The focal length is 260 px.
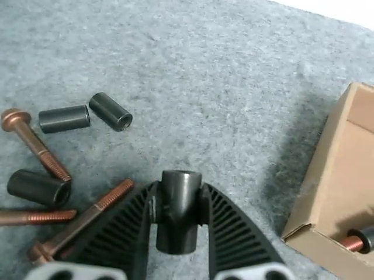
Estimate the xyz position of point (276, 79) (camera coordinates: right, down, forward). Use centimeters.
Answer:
(8.5, -6.2, 27.4)

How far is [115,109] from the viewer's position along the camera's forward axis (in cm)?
20.3

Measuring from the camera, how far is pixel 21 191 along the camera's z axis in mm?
162

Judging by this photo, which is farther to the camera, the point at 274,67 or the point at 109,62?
the point at 274,67

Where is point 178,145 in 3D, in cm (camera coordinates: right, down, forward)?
(-1.2, 0.4, 20.9)

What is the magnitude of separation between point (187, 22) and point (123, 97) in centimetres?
14.2

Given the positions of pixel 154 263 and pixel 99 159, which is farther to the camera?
pixel 99 159

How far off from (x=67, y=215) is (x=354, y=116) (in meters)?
0.249

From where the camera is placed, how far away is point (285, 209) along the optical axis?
0.190 metres

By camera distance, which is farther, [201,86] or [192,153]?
[201,86]

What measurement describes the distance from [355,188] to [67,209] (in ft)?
0.692

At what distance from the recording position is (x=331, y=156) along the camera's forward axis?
0.575 ft

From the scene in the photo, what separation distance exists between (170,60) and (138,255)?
218 millimetres

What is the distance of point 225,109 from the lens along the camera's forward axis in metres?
0.239

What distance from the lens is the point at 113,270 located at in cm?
7.2

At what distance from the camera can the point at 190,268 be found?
0.521ft

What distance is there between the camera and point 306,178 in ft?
0.650

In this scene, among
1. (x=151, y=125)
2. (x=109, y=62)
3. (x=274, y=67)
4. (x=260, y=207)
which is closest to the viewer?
(x=260, y=207)

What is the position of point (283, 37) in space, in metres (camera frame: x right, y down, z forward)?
(0.110, -0.125, 0.324)

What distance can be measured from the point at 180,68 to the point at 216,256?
0.212 meters

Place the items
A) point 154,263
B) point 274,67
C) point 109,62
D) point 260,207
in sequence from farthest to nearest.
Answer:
point 274,67 → point 109,62 → point 260,207 → point 154,263

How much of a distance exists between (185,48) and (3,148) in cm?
18.9

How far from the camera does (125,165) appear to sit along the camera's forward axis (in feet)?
0.631
